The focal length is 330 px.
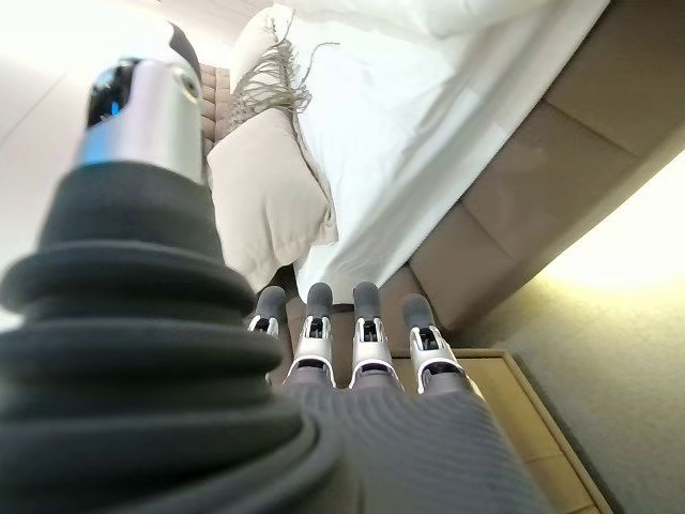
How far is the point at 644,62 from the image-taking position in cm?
43.2

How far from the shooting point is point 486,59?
51.2 cm

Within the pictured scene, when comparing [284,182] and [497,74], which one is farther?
[284,182]

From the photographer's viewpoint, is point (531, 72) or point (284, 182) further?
point (284, 182)

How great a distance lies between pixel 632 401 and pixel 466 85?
0.569m

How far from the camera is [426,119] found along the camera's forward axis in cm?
56.4

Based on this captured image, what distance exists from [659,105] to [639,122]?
25mm

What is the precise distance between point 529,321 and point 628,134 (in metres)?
0.395

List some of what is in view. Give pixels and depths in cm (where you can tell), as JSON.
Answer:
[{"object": "fringed throw", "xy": [280, 80]}, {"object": "pillows", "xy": [268, 198], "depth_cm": 82.6}]

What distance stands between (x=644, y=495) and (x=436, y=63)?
0.729 meters

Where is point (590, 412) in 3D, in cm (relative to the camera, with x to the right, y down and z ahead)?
(46.1, 30.1, 58.8)

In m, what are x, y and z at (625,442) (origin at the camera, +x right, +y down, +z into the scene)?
(0.483, 0.327, 0.542)

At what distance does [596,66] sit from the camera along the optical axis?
1.561 ft

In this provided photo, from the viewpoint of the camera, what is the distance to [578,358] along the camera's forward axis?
618mm

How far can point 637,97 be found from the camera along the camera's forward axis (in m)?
0.437

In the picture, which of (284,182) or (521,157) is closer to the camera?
(521,157)

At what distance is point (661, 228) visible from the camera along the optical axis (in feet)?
1.813

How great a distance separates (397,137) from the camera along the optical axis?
59.1 centimetres
